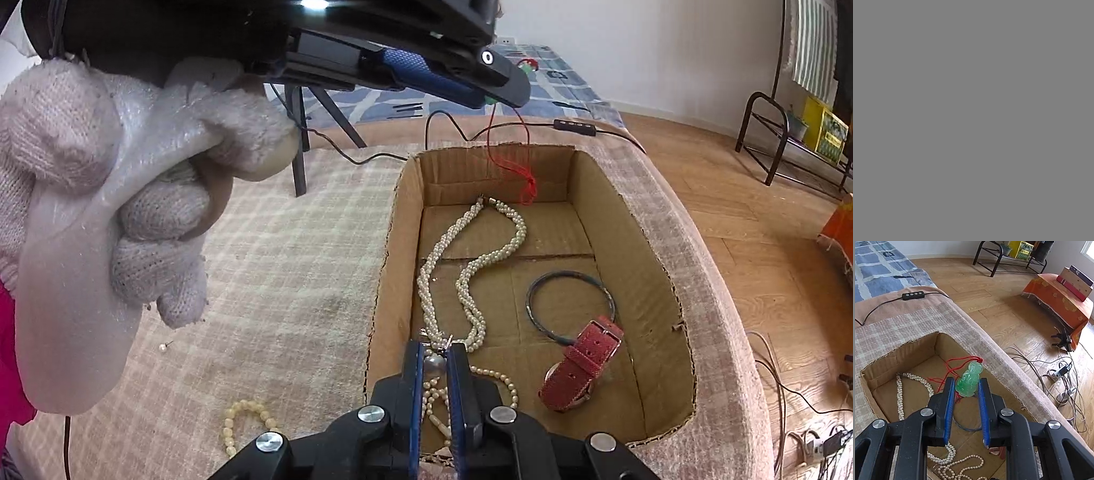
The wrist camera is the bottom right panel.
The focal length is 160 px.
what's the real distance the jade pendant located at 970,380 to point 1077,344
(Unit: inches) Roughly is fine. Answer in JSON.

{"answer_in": 60}

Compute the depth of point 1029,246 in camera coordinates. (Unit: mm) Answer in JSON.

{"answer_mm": 1577}

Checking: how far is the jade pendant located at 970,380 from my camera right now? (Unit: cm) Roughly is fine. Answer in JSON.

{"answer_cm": 13}

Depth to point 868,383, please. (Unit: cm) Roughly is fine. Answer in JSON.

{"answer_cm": 21}

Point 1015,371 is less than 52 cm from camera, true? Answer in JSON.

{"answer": true}

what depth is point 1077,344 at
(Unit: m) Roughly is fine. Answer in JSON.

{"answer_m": 1.28}

